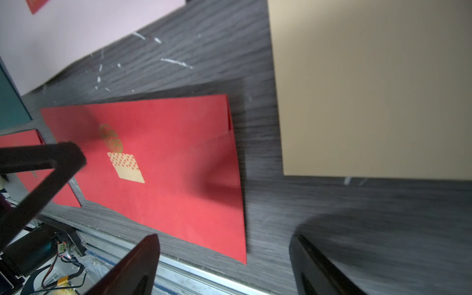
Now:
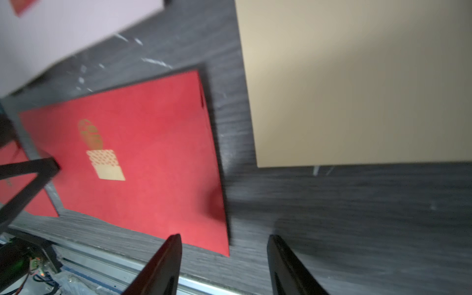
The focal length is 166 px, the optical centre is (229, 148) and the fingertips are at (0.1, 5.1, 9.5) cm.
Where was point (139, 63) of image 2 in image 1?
[157, 63]
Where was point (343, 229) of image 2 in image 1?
[372, 240]
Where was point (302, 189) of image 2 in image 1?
[331, 197]
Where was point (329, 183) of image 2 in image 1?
[361, 193]
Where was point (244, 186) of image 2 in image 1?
[266, 191]
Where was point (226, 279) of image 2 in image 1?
[243, 275]
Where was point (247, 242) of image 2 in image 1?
[266, 244]
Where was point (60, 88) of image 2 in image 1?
[78, 86]
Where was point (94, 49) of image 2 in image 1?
[111, 47]
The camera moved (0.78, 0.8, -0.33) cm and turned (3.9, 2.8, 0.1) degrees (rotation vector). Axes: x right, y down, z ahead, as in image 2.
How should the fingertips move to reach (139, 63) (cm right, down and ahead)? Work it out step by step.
In image 1: (157, 63)
Lens distortion: small
Corrected for the turn = (157, 63) rotated by (-3.9, -2.8, -0.1) degrees = (150, 75)
Shift in y = 75 − 63 = 12 px
Pixels from centre = 75 − 148 = -73 px
Depth = (focal length × move down − pixels from centre × move ahead) / shift = (166 × 0.8 − (-73) × (-0.33)) / 12 = (132.8 − 24.09) / 12 = 108.71 / 12 = 9.1 cm
Right of the camera ≈ -4.9 cm
Down from the camera ≈ -4.3 cm
From the fingertips = (right, down, depth) − fingertips = (-4.9, -4.3, 9.1) − (0.1, 5.1, 9.5) = (-5.0, -9.4, -0.4) cm
Between the fingers? no
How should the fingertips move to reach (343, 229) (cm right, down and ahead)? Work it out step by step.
In image 1: (372, 240)
Lens distortion: small
Corrected for the turn = (372, 240) rotated by (-3.9, -2.8, -0.1) degrees = (364, 251)
Shift in y = 251 − 229 = 22 px
Pixels from centre = 251 − 148 = 103 px
Depth = (focal length × move down − pixels from centre × move ahead) / shift = (166 × 0.8 − 103 × (-0.33)) / 22 = (132.8 − (-33.99)) / 22 = 166.79 / 22 = 7.6 cm
Right of the camera ≈ 5.3 cm
Down from the camera ≈ 3.5 cm
From the fingertips = (right, down, depth) − fingertips = (5.3, 3.5, 7.6) − (0.1, 5.1, 9.5) = (5.2, -1.6, -1.9) cm
Between the fingers? no
